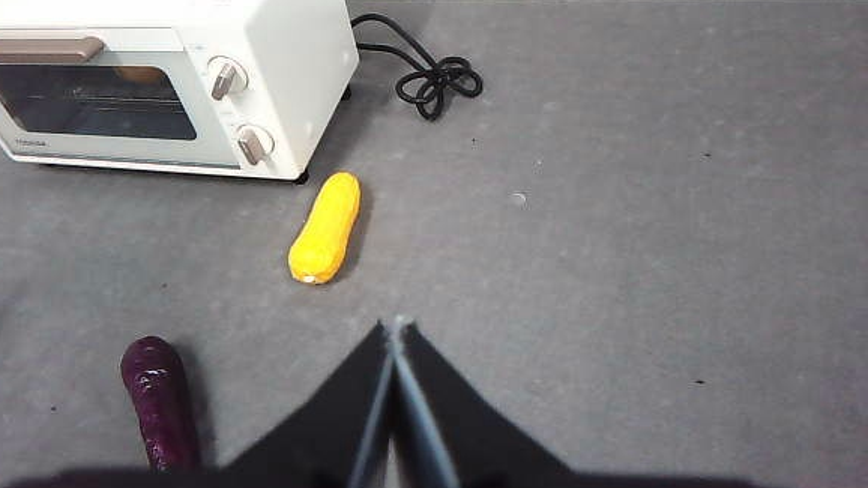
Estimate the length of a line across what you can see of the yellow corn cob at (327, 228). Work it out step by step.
Real size ≈ 4.0 cm
Edge pixels: (308, 219), (347, 238)
Size in the image = sqrt((347 - 308)^2 + (238 - 219)^2) = 43 px
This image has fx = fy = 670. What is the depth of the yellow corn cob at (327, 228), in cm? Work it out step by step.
Depth = focal length * real size / size in the image = 670 * 4.0 / 43 = 62.3 cm
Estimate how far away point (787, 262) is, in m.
0.550
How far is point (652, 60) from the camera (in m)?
0.760
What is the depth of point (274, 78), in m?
0.606
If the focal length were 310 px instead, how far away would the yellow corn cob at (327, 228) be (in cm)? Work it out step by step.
Depth = focal length * real size / size in the image = 310 * 4.0 / 43 = 28.8 cm
